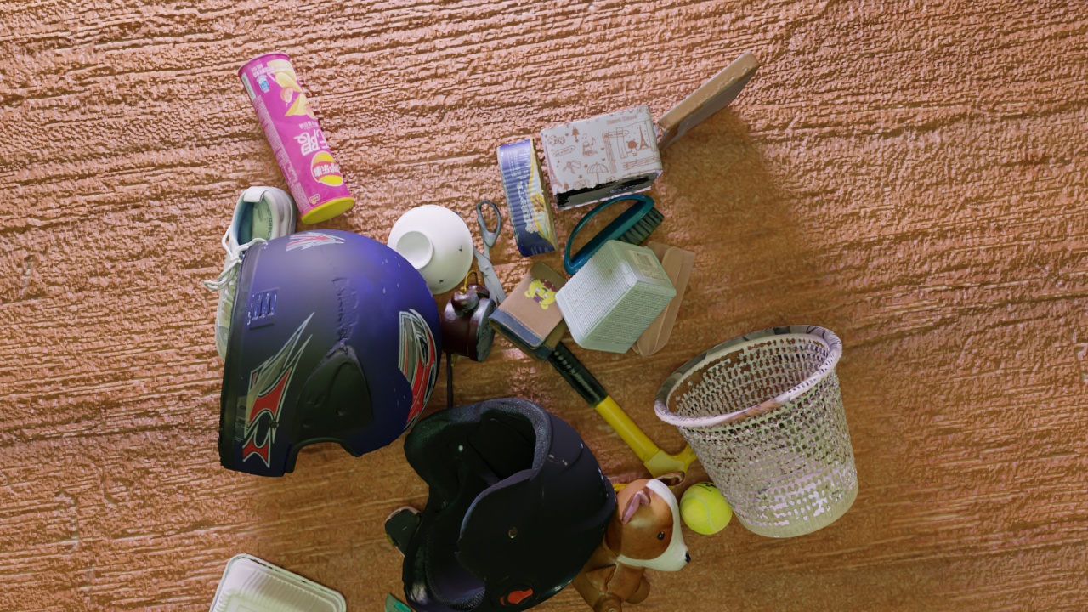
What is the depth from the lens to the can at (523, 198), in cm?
99.7
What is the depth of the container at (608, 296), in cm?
94.6
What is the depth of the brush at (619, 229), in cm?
99.6
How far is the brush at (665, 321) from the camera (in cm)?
99.4
